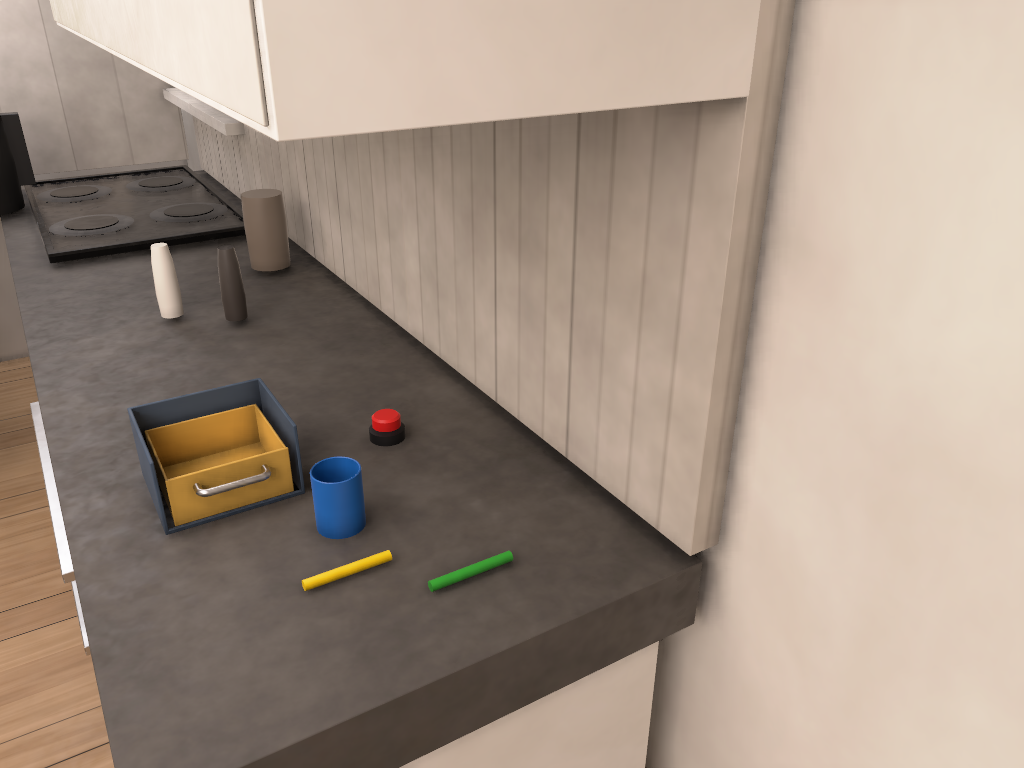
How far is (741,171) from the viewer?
0.94m

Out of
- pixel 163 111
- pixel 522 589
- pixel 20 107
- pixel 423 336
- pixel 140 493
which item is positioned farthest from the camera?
pixel 163 111

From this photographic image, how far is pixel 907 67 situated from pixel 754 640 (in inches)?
30.99

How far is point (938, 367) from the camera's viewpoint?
84.7 cm

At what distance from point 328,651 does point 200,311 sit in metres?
1.29

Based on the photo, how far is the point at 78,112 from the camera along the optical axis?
3.36m

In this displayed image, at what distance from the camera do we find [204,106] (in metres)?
3.04

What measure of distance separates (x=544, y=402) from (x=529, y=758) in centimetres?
56.8

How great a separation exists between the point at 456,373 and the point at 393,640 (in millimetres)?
788

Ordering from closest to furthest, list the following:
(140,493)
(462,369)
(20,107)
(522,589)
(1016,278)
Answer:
(1016,278) < (522,589) < (140,493) < (462,369) < (20,107)

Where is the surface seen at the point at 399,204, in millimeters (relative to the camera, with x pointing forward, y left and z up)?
(1786, 243, 388)

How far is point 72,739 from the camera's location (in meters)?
2.00

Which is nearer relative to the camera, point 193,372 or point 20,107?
point 193,372

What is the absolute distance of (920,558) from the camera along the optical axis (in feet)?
3.02

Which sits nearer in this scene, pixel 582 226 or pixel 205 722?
pixel 205 722

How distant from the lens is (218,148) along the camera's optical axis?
312.8 cm

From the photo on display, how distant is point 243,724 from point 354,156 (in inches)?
53.77

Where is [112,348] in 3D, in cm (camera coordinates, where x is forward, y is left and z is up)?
(188.0, 91.0, 8.1)

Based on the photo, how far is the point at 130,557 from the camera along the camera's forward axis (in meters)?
1.21

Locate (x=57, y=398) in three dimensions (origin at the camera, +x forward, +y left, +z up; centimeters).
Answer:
(166.1, 91.5, -2.9)

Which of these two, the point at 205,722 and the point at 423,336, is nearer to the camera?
the point at 205,722

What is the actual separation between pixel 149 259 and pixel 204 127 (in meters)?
1.03

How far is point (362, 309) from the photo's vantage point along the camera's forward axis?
2.10 m
